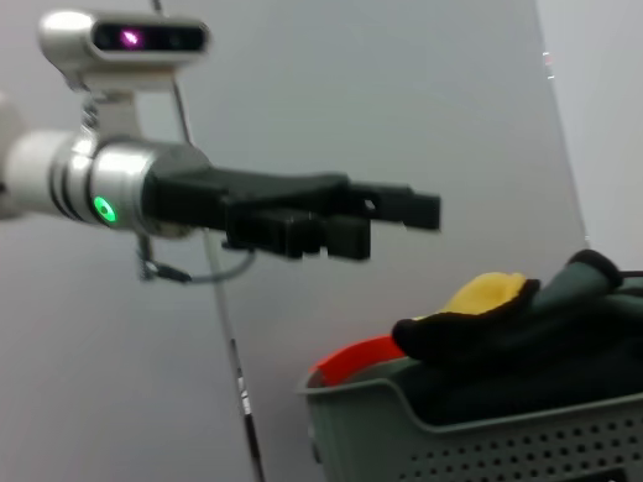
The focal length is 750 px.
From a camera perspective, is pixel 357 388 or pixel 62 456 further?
pixel 62 456

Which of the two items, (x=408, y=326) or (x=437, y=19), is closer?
(x=408, y=326)

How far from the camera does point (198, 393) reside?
0.734 m

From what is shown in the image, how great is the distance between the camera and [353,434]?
19.20 inches

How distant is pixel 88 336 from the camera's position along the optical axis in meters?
0.725

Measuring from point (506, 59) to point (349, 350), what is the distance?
0.360 meters

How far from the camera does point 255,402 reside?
740mm

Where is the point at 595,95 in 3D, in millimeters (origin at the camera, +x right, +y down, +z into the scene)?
(280, -148, 754)

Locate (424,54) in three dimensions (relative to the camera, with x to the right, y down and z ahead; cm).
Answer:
(10.9, -19.7, 78.6)

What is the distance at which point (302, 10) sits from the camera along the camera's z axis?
76.9cm

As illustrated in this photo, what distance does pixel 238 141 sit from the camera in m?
0.753

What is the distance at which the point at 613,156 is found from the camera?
0.747 metres

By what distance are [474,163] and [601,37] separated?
6.90 inches

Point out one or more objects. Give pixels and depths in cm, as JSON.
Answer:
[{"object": "dark grey-teal towel", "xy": [594, 320], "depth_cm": 47.7}, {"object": "box", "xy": [496, 443], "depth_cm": 46.2}]

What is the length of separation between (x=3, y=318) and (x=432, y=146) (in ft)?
1.474

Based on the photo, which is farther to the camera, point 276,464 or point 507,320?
point 276,464

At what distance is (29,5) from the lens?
0.739 meters

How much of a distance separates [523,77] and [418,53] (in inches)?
4.70
